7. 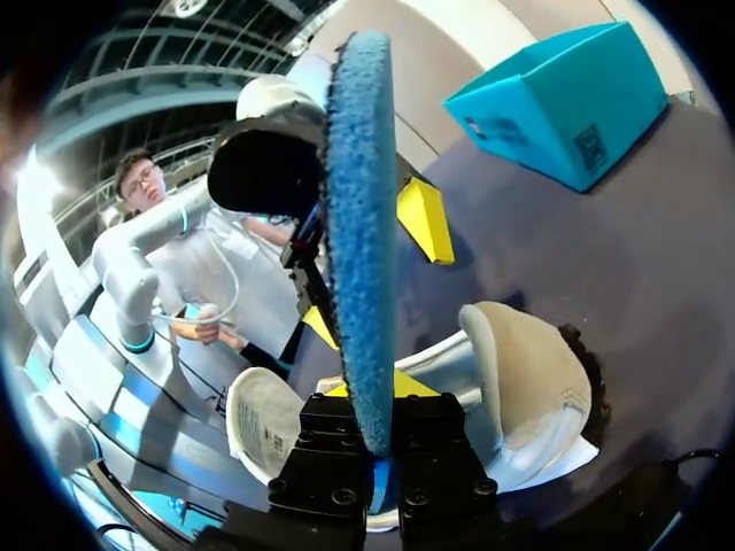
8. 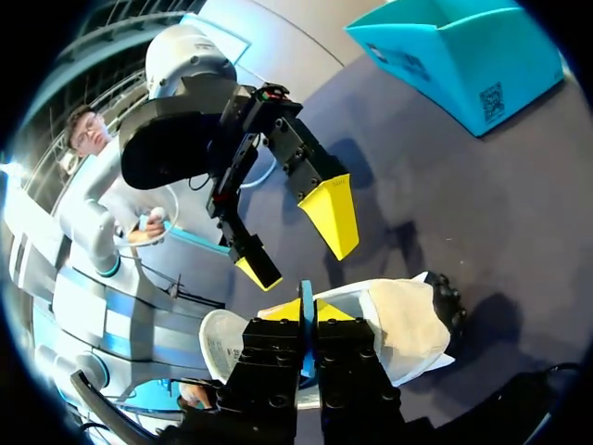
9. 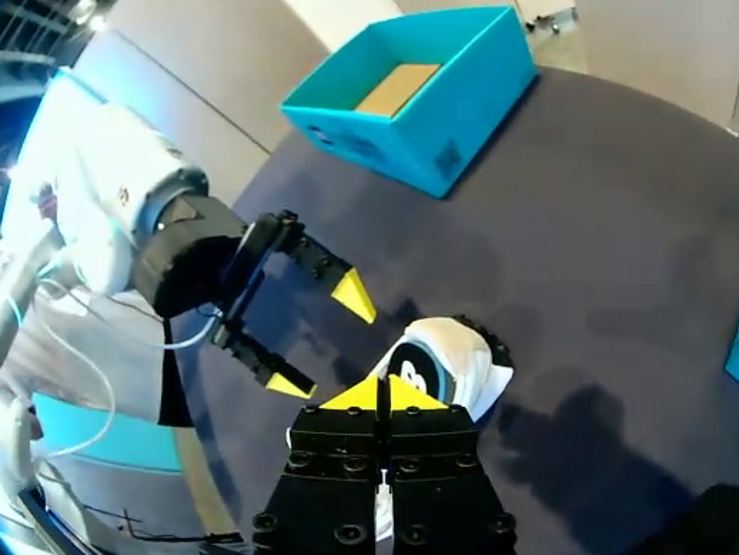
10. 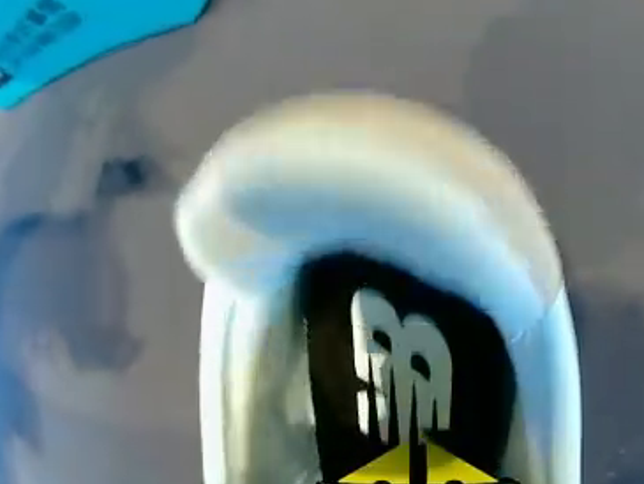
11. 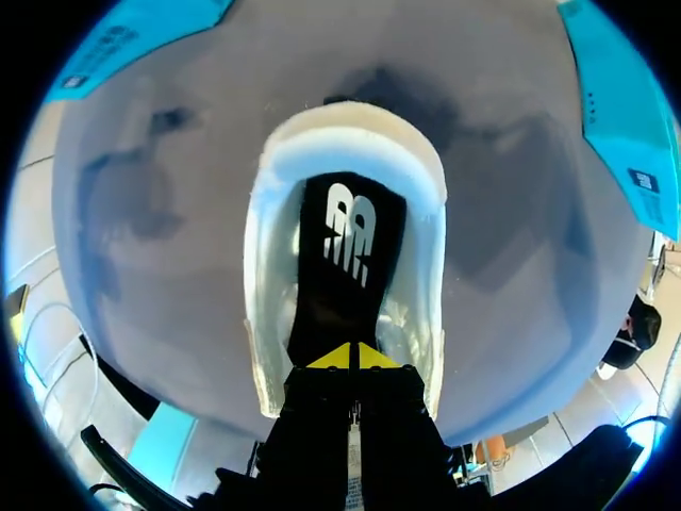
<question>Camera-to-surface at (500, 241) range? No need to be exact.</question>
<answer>About 17 cm from the camera.</answer>
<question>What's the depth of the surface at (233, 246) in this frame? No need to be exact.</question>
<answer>Maybe 17 cm.</answer>
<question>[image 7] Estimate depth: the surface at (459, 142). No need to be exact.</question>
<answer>Roughly 62 cm from the viewpoint.</answer>
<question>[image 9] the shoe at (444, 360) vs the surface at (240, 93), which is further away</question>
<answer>The surface at (240, 93) is more distant.</answer>
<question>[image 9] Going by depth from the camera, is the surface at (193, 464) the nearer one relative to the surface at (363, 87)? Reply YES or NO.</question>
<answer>NO</answer>
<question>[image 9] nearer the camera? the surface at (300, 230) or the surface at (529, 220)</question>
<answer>Going with the surface at (300, 230).</answer>
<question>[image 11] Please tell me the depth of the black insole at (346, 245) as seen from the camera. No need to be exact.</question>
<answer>Estimated at 13 cm.</answer>
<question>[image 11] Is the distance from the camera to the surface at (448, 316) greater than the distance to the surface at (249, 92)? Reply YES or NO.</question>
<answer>YES</answer>
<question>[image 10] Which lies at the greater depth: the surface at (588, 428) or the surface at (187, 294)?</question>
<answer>The surface at (187, 294) is more distant.</answer>
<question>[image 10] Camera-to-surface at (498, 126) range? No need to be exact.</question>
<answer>Around 14 cm.</answer>
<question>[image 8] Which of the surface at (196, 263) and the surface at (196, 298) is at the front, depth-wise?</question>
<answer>Going with the surface at (196, 298).</answer>
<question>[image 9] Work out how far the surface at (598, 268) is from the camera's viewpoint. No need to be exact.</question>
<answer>It's about 24 cm away.</answer>
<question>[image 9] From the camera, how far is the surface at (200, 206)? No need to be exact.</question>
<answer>Depth: 20 cm.</answer>
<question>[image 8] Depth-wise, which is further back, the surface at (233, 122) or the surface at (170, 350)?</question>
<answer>My answer is the surface at (170, 350).</answer>
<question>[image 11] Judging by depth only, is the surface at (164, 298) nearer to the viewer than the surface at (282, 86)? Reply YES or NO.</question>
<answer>NO</answer>
